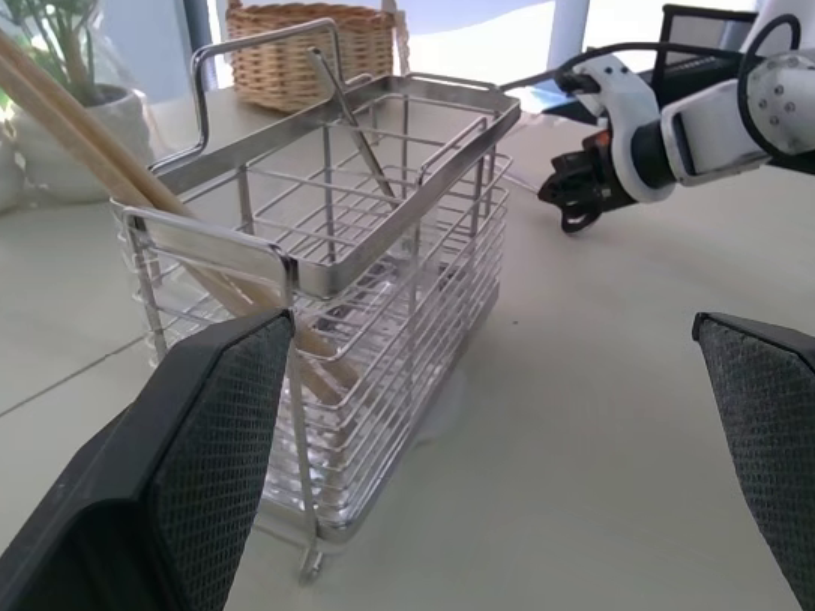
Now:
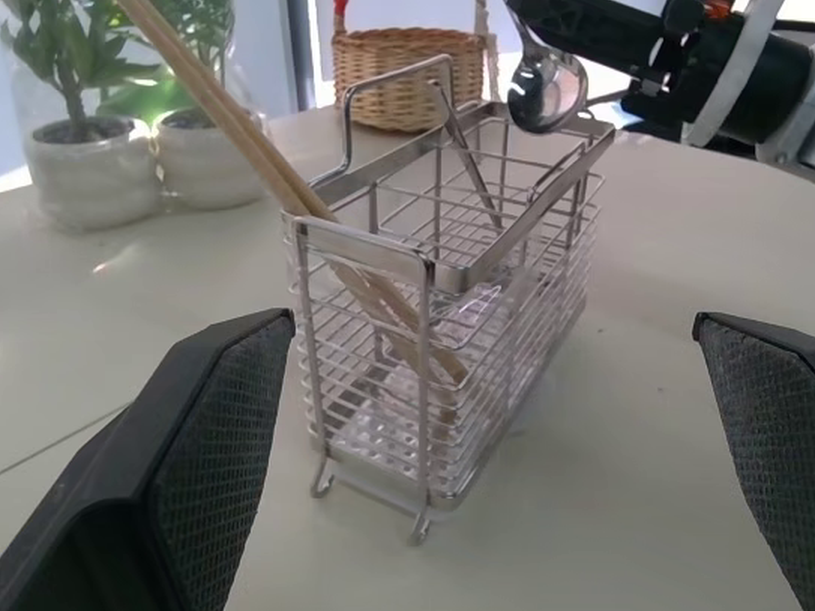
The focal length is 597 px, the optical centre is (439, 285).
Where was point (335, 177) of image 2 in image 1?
[188, 160]
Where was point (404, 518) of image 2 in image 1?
[292, 551]
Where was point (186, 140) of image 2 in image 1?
hidden
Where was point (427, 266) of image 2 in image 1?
[286, 264]
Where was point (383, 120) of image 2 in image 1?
[286, 102]
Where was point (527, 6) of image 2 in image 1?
moved
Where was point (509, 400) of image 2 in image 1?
[413, 405]
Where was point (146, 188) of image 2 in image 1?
[2, 179]
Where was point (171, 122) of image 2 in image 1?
hidden
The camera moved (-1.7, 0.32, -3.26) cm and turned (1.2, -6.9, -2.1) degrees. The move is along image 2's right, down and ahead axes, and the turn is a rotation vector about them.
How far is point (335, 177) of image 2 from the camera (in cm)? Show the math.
Same point in image 1: (188, 160)
Lens distortion: small
Without the rotation = (188, 160) rotated by (-1.2, 6.9, 2.1) degrees = (274, 170)
Disparity in x = 274 - 335 = -61 px
Pixels from centre = 274 - 439 = -165 px
Depth = (focal length * move right - pixels from centre * move ahead) / disparity = (597 * (-1.7) - (-165) * (-3.26)) / (-61) = (-1014.9 - 537.9) / (-61) = -1552.8 / (-61) = 25.5 cm
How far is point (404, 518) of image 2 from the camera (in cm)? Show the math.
Same point in image 1: (292, 551)
Lens distortion: small
Without the rotation = (292, 551) rotated by (-1.2, 6.9, 2.1) degrees = (356, 556)
Disparity in x = 356 - 404 = -48 px
Pixels from centre = 356 - 439 = -83 px
Depth = (focal length * move right - pixels from centre * move ahead) / disparity = (597 * (-1.7) - (-83) * (-3.26)) / (-48) = (-1014.9 - 270.58) / (-48) = -1285.48 / (-48) = 26.8 cm
